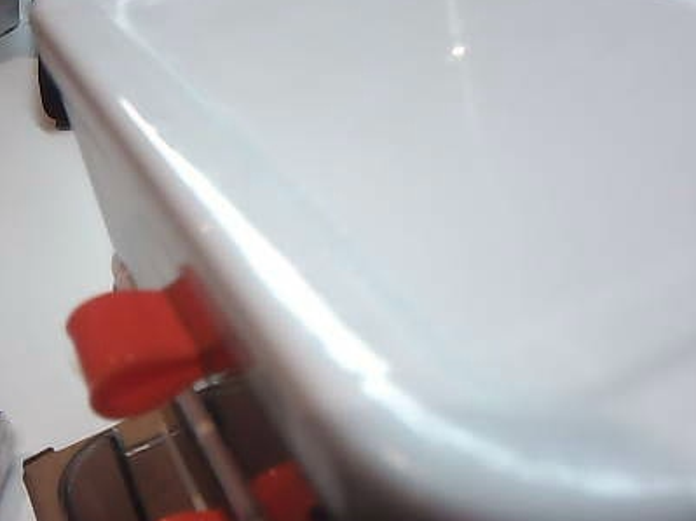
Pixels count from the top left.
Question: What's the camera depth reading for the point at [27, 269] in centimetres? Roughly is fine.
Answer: 49

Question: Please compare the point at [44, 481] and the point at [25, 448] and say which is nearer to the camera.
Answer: point at [44, 481]

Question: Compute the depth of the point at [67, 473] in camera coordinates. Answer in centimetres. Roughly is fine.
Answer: 24

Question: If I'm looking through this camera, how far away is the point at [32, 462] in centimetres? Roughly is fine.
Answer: 25

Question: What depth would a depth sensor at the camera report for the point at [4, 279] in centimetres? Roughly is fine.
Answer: 49

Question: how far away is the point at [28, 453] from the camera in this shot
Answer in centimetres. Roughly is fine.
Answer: 37

